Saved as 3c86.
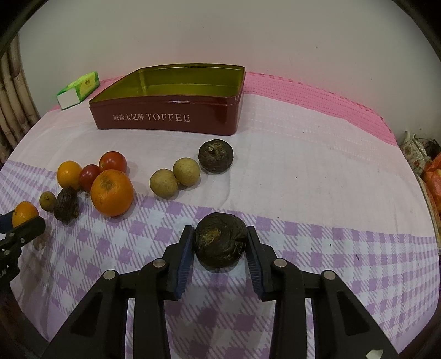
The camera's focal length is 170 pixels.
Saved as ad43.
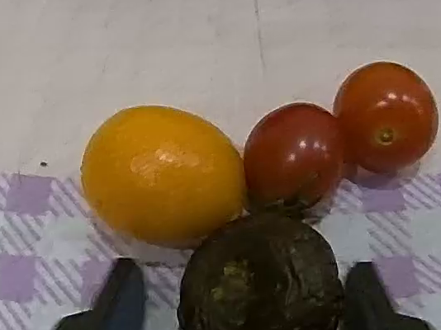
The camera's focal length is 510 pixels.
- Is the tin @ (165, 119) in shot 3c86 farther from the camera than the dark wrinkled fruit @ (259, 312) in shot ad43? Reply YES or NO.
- YES
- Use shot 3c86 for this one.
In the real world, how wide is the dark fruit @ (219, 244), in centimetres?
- Around 3 cm
